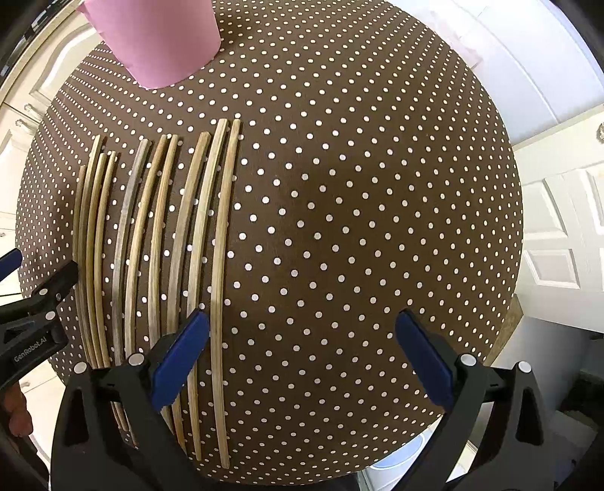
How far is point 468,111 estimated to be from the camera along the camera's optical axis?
6.38 inches

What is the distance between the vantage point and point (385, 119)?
0.15 metres

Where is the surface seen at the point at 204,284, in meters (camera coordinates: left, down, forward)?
(0.062, 0.026, 0.142)

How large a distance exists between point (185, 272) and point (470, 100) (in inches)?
12.28

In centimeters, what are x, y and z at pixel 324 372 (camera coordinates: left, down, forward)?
(-1.7, 8.9, 14.5)

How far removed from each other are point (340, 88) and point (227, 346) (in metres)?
0.21

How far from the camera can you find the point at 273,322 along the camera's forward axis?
0.14 m

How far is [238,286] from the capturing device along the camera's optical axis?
143mm

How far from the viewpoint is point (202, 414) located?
13.4 cm

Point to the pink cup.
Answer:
(159, 38)

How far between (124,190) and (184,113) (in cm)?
7.6

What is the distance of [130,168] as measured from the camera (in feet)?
0.46

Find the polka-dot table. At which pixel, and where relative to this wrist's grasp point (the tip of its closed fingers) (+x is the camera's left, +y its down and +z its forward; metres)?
[359,212], offset (-0.038, -0.059, 0.021)

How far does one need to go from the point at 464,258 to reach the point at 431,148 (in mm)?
94

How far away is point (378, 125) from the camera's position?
154 mm

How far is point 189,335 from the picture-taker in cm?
9.5
